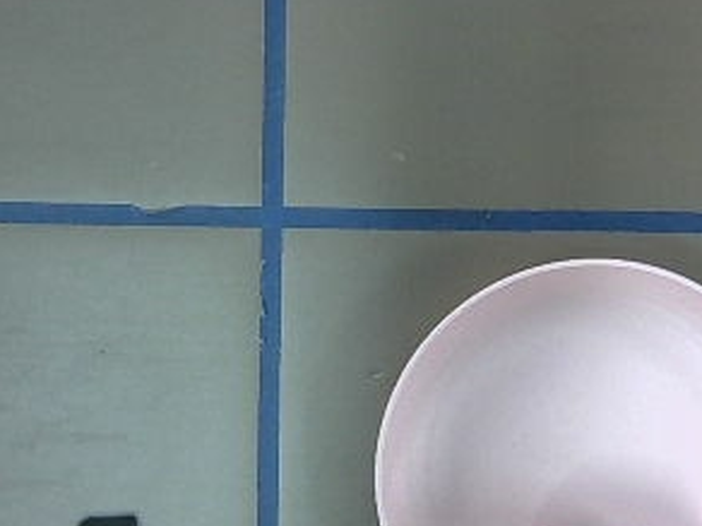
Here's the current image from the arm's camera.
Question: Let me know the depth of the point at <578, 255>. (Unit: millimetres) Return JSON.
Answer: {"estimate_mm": 522}

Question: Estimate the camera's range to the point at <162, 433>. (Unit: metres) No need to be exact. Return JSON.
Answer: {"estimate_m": 0.53}

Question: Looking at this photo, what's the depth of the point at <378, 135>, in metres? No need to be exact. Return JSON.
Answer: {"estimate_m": 0.52}

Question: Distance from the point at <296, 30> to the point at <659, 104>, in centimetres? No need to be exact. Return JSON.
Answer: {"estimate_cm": 17}

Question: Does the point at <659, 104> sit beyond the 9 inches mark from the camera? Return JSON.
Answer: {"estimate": true}

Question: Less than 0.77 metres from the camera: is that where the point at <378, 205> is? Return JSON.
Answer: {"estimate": true}

